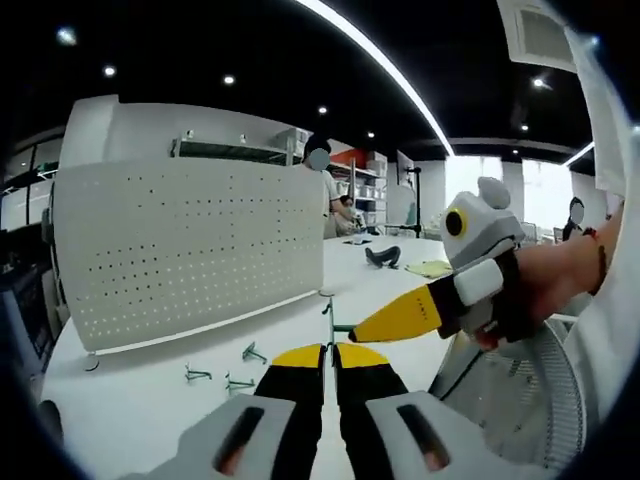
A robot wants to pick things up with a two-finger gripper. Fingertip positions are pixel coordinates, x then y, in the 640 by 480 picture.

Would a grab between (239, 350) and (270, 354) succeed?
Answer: Yes

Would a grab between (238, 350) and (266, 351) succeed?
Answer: Yes

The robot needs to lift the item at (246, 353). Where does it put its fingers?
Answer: [[237, 352], [269, 353]]

